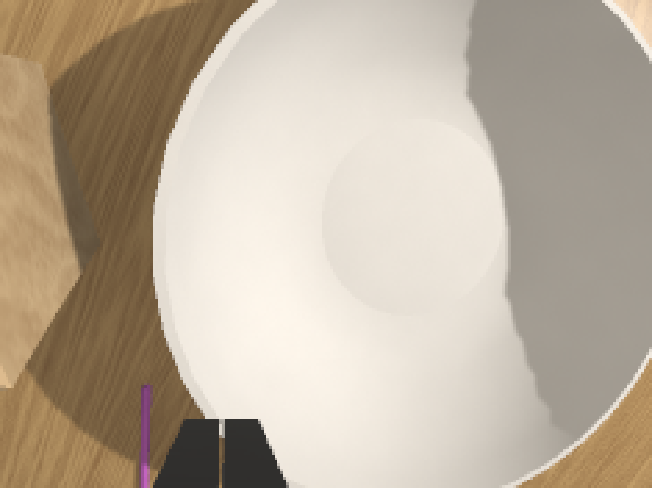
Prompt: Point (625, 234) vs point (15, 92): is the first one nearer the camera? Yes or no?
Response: No.

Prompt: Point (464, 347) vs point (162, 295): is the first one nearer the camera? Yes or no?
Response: No.

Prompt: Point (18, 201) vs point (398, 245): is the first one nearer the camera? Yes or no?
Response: Yes.

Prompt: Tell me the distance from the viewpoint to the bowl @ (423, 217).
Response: Along the camera's viewing axis, the bowl @ (423, 217) is 18.1 centimetres out.

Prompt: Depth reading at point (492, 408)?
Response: The camera is separated from point (492, 408) by 18.4 centimetres.

